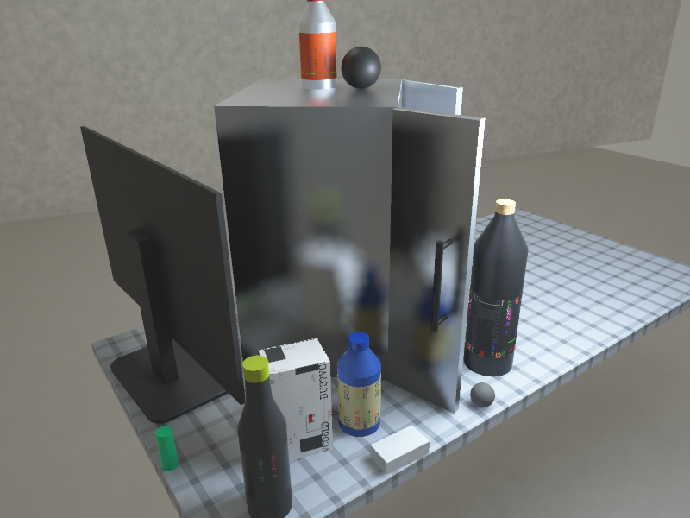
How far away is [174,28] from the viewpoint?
11.950 feet

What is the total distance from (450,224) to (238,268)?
0.359m

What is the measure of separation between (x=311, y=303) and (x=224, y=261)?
26.9cm

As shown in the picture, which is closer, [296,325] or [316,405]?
[316,405]

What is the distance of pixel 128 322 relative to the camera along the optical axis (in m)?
2.576

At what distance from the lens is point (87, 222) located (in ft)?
12.222

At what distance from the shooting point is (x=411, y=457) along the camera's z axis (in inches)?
32.02

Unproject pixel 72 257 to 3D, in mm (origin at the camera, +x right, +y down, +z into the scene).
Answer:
(-1564, -7, 3224)

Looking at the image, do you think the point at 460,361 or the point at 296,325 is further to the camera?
the point at 296,325

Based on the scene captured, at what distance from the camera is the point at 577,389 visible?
82.50 inches

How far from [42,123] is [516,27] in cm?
358.3

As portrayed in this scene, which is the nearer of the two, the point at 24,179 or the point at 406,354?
the point at 406,354

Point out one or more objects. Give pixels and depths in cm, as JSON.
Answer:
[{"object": "block", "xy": [399, 449], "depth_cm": 80.8}, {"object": "ball", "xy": [482, 394], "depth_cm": 90.1}]

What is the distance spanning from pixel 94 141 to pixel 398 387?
67.6 centimetres

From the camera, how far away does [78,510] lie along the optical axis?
5.374 ft

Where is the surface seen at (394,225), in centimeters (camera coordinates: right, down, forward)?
(7.5, -5.0, 85.0)

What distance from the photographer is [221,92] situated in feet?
12.813

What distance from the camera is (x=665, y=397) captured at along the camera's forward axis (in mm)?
2048
